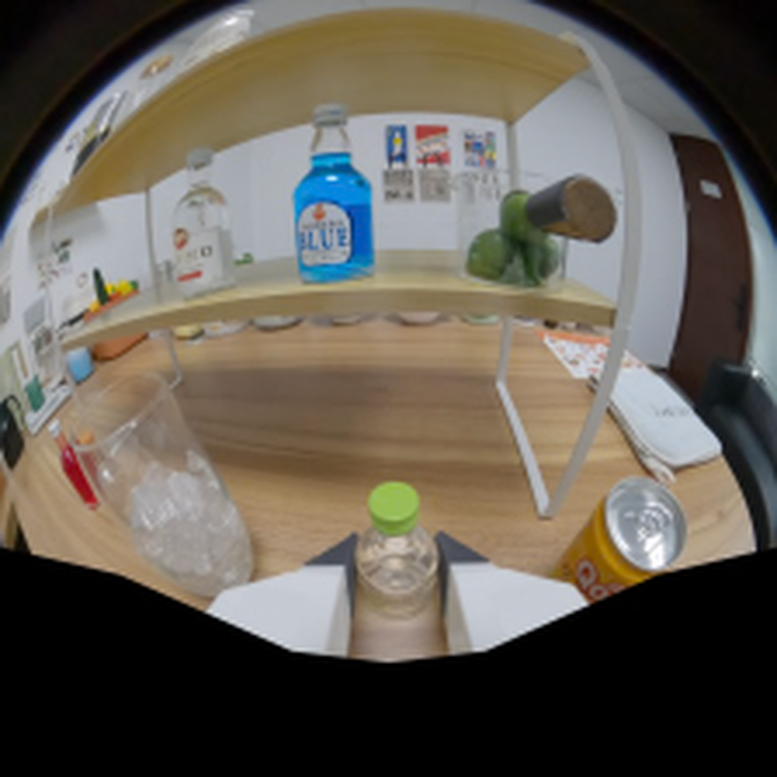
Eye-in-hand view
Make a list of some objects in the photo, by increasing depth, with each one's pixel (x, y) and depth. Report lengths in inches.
1. clear glass of ice: [133, 438]; 3.1 in
2. clear container of limes: [497, 244]; 4.4 in
3. blue liquor bottle: [334, 230]; 4.7 in
4. clear liquor bottle: [202, 234]; 5.0 in

